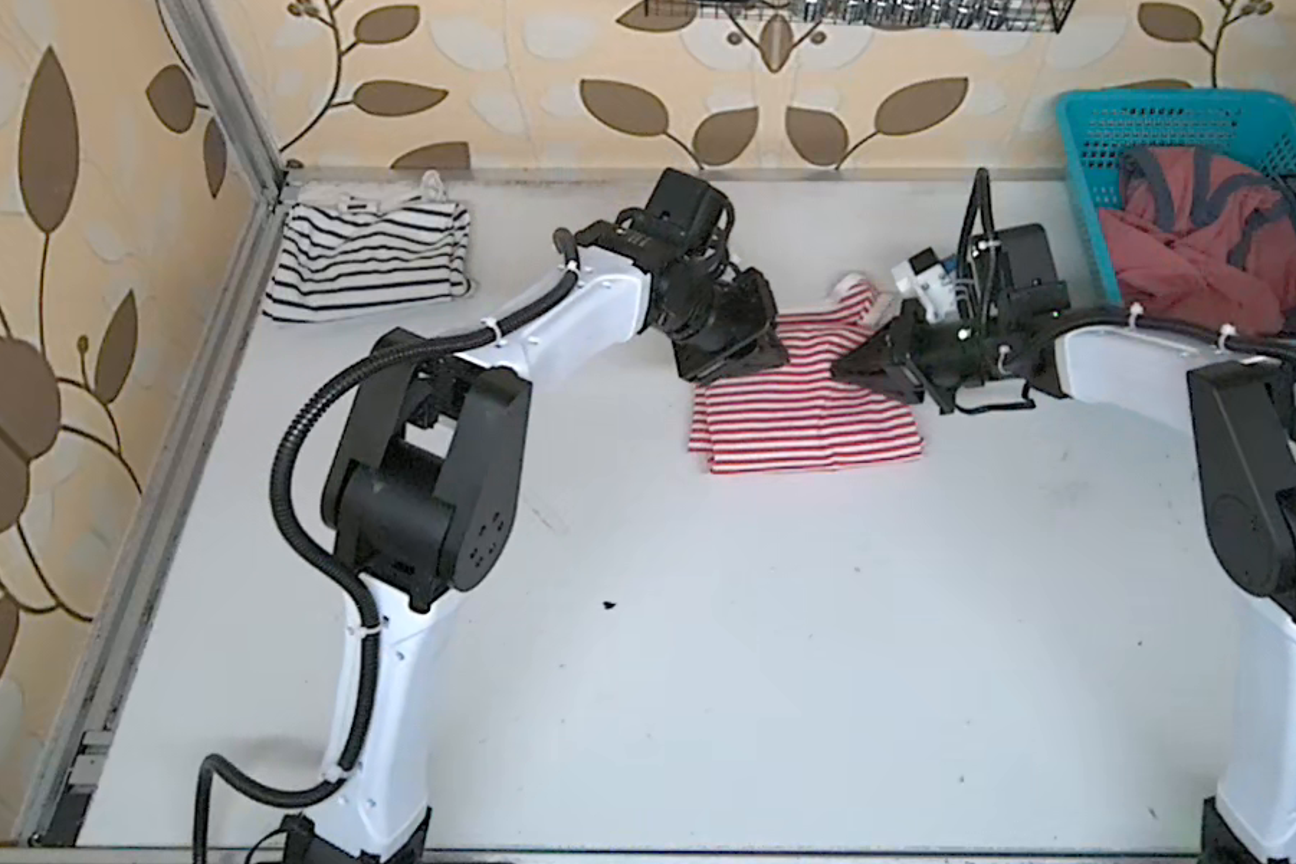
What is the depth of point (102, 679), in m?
0.922
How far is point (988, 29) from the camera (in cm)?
90.7
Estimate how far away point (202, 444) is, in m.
1.031
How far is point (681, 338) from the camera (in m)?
0.872
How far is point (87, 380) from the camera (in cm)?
93.1
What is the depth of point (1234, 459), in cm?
57.0
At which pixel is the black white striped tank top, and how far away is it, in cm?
(348, 253), 112.2 cm
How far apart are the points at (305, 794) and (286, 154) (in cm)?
80.3
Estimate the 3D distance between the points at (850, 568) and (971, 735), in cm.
16.4
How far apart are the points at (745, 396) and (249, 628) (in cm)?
47.6
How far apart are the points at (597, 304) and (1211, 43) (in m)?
0.797
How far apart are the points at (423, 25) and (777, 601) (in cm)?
68.0
